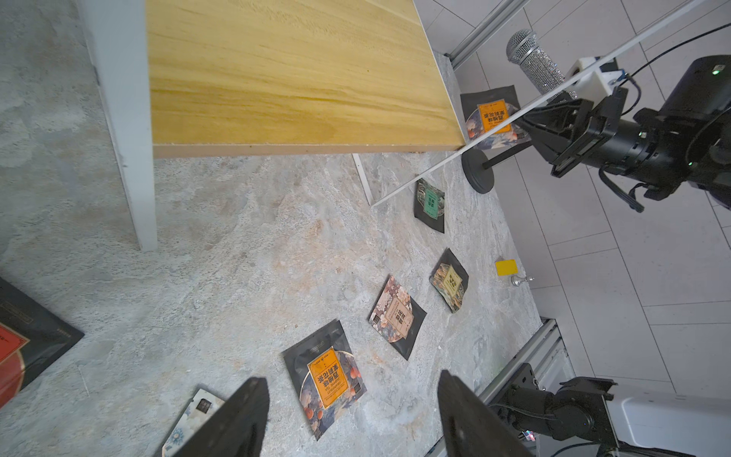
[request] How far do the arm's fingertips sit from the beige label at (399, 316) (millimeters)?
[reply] 288 millimeters.
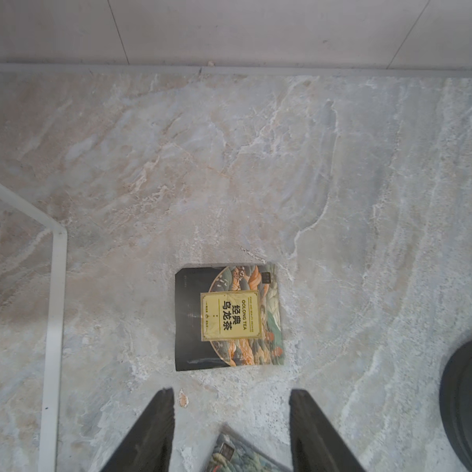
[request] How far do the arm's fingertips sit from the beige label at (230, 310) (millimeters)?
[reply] 136 millimeters.
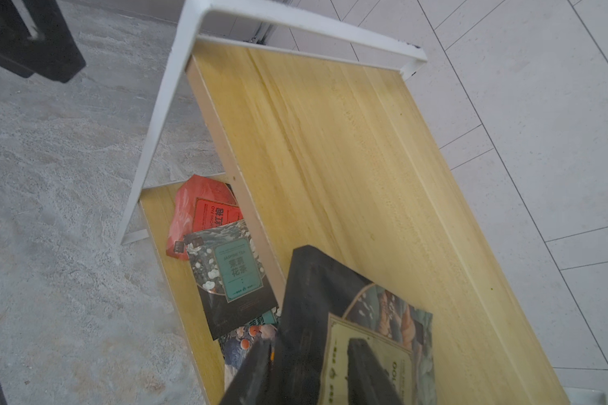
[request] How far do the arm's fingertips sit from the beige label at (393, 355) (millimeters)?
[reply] 34 millimeters.
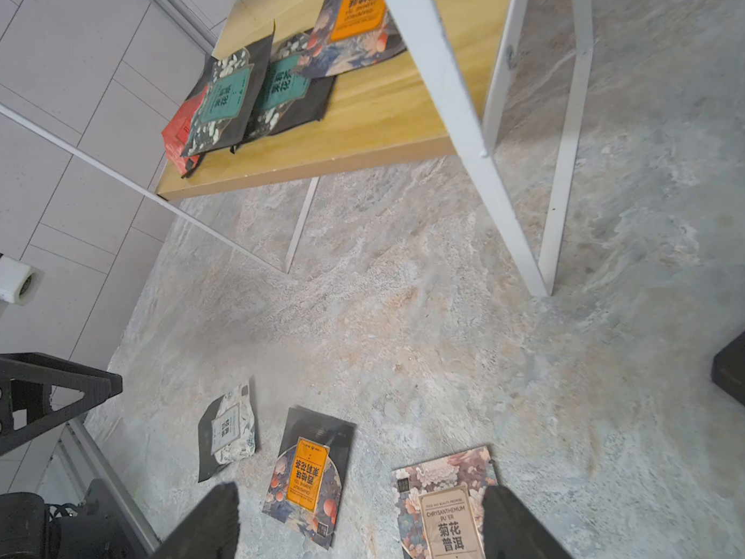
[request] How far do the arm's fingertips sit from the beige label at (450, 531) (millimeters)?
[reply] 184 millimeters.
